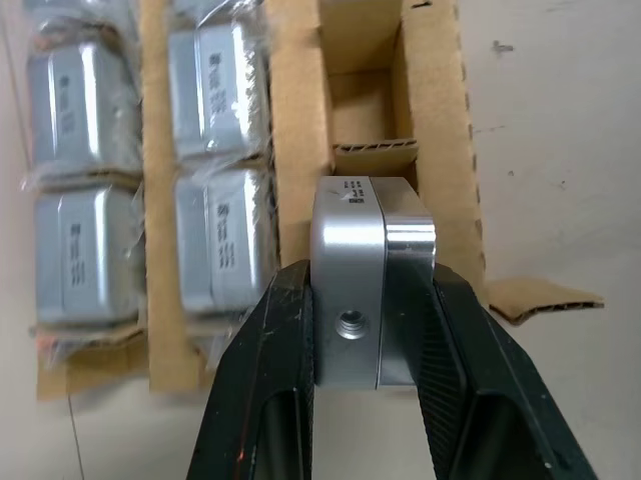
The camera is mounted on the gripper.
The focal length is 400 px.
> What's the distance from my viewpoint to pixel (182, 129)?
~11.6 centimeters
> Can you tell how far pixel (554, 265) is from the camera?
~14.8 centimeters
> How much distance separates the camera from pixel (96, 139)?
~12.0 centimeters
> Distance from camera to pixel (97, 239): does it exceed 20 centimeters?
nope
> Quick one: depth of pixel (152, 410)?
~14.8 centimeters
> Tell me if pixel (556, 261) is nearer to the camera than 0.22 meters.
yep
